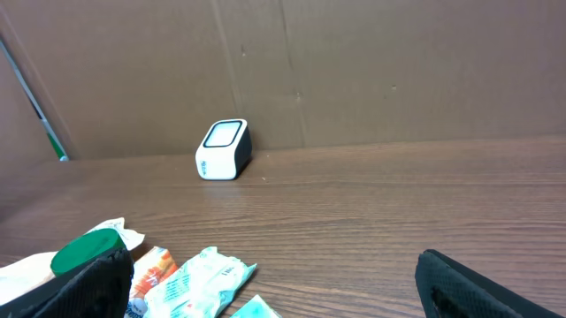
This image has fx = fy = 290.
### If a depth cutoff kept only the closer of the scanner at (224, 149) and the green-lidded jar at (84, 250), would the scanner at (224, 149) be cut out?
[a] yes
[b] no
[a]

### If I stand where the camera is, which way do I move my hand to go from the scanner at (224, 149) to the green-lidded jar at (84, 250), left or right?
[a] right
[b] left
[b]

### In a selfie-style mirrored version of this photo, is the green-lidded jar at (84, 250) on the left side?
[a] yes
[b] no
[b]

### Using screen coordinates where y increases downward, is the dy needed to move a cursor from the scanner at (224, 149) to the green-lidded jar at (84, 250) positive or negative?
[a] positive
[b] negative
[a]

